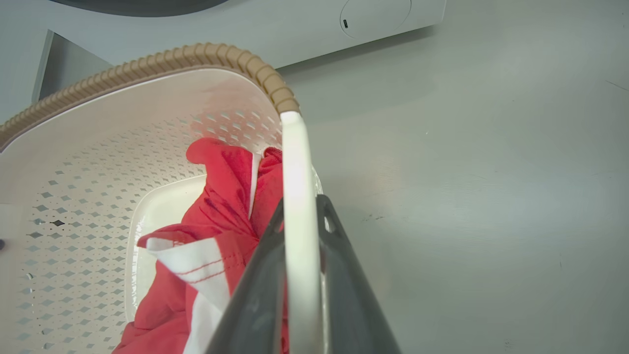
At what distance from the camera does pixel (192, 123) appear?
Roughly 19.1 cm.
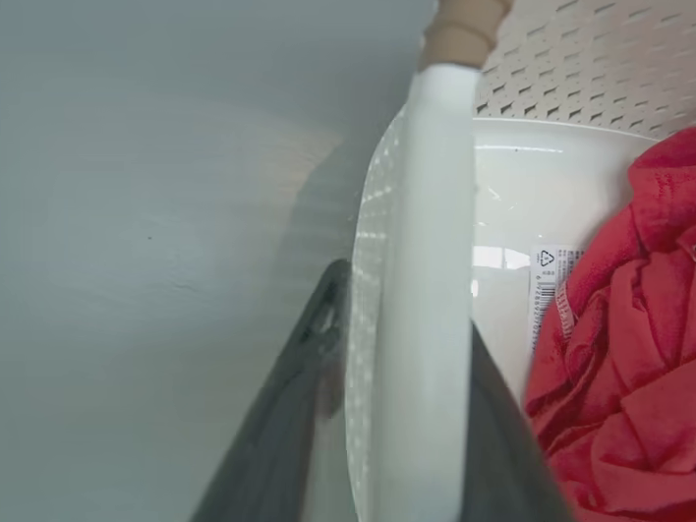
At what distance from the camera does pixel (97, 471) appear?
Roughly 20.5 cm.
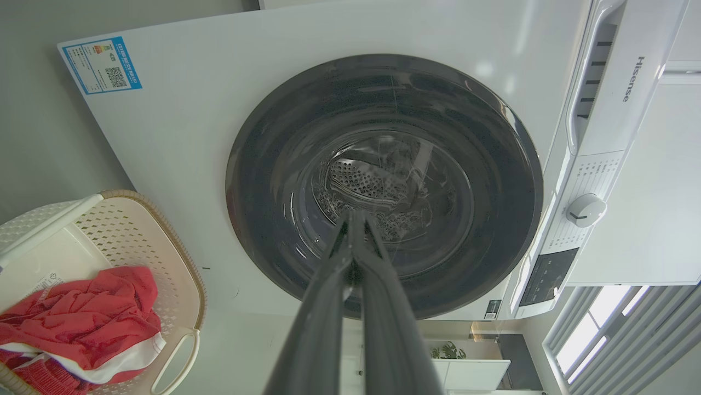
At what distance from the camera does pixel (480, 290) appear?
Roughly 47.0 cm.
